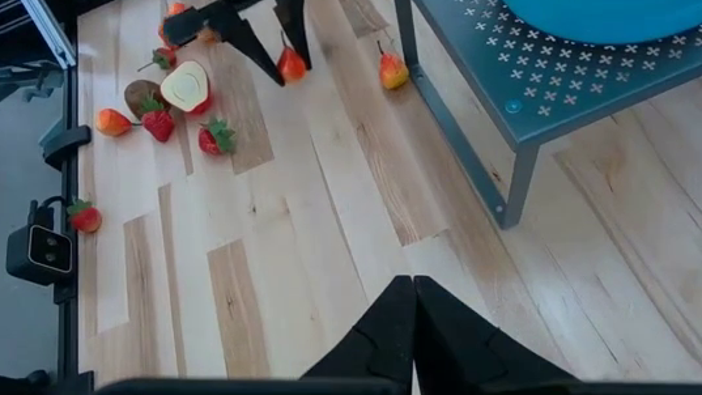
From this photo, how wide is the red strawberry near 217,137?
35 mm
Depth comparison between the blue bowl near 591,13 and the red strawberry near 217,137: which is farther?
The red strawberry
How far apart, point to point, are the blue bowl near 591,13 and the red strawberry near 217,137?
351 mm
